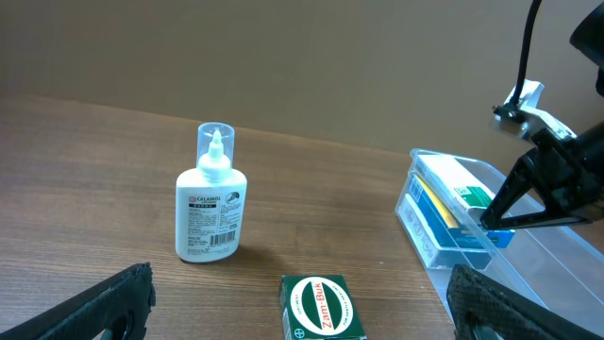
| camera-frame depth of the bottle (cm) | 26.3 |
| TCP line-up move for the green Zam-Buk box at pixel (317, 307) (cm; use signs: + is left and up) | (-1.4, -14.8) |
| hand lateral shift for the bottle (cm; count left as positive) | 7.8 |
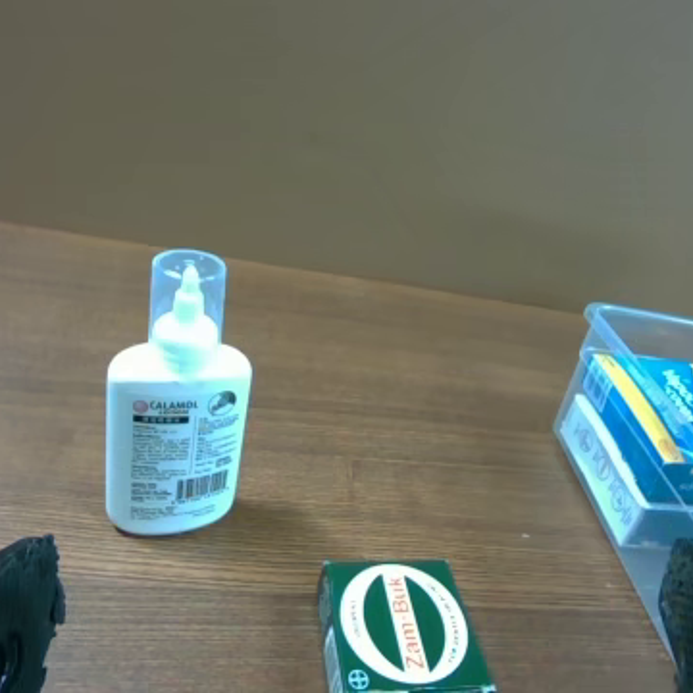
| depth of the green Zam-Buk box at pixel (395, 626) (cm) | 26.2 |
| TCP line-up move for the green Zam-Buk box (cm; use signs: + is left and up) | (-1.4, -14.8) |
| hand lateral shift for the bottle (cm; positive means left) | 7.8 |
